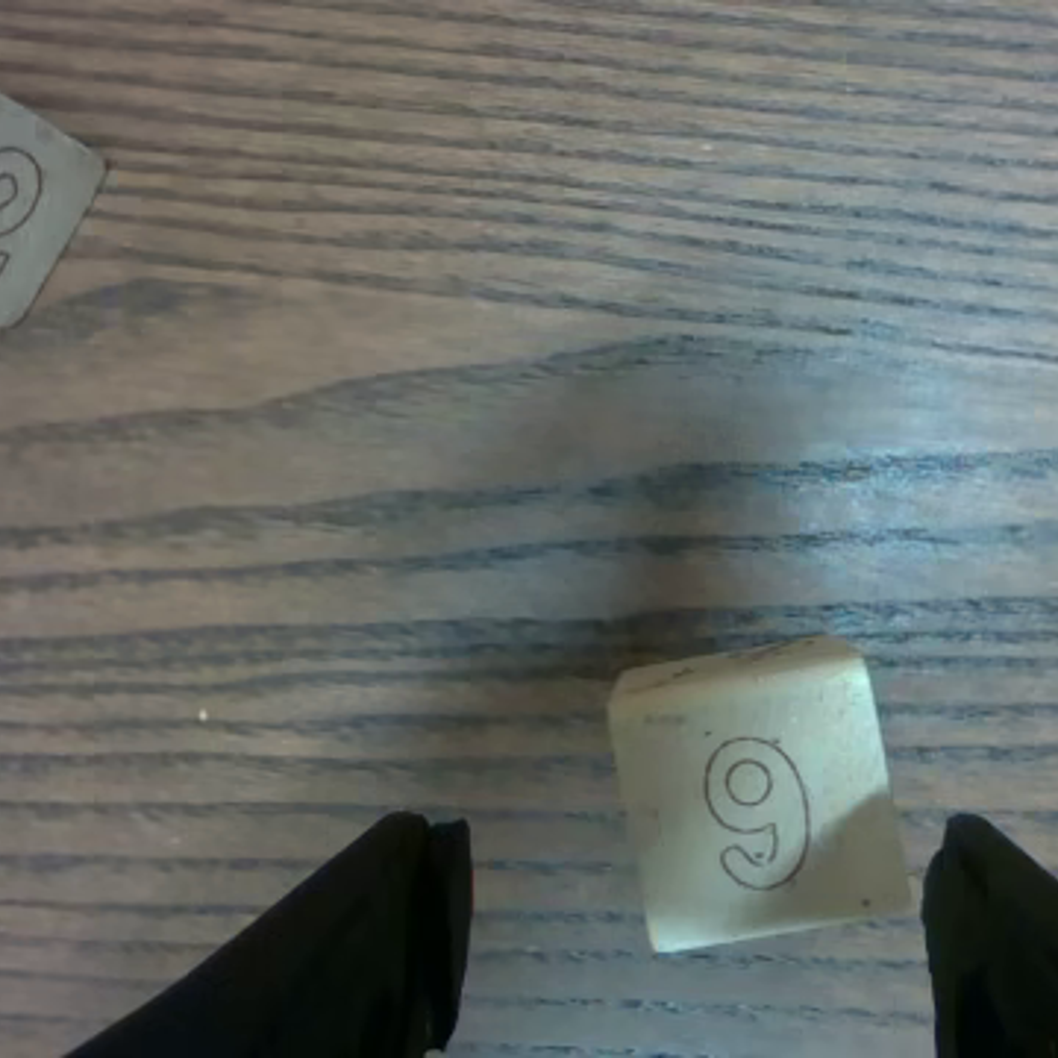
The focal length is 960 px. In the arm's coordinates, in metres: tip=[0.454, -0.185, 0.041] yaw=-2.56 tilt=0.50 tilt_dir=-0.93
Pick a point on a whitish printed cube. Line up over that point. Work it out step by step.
Whitish printed cube: at (747, 730)
Going straight down, the gripper lands at: (656, 826)
Error right in the image ≈ 0.010 m
Error up in the image ≈ 0.011 m
Image right, in the arm's axes = (cos(yaw), sin(yaw)) = (cos(-2.56), sin(-2.56)) = (-0.836, -0.549)
Image up, in the arm's axes = (-sin(yaw), cos(yaw)) = (0.549, -0.836)
Move = error right × image right + error up × image up = 0.010 × (-0.836, -0.549) + 0.011 × (0.549, -0.836) = (-0.002, -0.015) m
Target = tip + move = (0.454, -0.185) + (-0.002, -0.015) = (0.452, -0.200) m
Length of the move = √((-0.002)² + (-0.015)²) = 0.015 m
Lined up to begin with (within 0.02 m)? 0.015 < 0.02, so yes
